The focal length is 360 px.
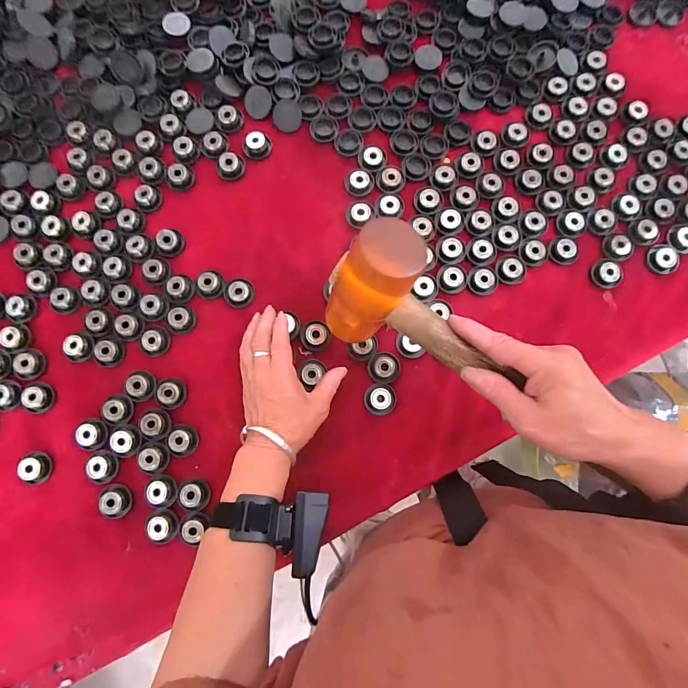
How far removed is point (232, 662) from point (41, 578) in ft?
0.920

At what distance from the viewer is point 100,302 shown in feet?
1.313

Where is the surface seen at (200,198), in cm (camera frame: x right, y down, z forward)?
(-16.8, -16.7, 42.9)

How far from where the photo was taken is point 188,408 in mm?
381

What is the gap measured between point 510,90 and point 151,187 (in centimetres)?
43.7

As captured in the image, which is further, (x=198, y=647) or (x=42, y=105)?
(x=42, y=105)

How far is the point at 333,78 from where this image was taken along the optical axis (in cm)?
45.5

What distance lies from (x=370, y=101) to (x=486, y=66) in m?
0.142

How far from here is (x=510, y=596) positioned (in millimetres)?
178

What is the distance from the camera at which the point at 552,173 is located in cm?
43.5

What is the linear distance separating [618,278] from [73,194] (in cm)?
62.0

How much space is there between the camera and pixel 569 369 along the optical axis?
238mm

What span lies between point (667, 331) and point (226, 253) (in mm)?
499

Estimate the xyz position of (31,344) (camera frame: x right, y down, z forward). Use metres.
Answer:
(-0.344, 0.003, 0.391)

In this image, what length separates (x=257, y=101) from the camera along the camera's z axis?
17.37 inches

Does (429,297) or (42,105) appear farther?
(42,105)

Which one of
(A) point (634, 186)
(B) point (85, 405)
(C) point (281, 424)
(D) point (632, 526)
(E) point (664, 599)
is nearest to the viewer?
(E) point (664, 599)

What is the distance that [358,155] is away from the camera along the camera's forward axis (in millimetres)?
438

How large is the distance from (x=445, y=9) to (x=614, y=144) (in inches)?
10.38

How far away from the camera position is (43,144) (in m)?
0.435

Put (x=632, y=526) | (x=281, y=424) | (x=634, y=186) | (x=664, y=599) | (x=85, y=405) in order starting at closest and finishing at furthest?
(x=664, y=599), (x=632, y=526), (x=281, y=424), (x=85, y=405), (x=634, y=186)

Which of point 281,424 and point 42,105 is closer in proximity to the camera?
point 281,424

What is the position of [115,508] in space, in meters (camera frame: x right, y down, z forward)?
(-0.231, 0.167, 0.349)
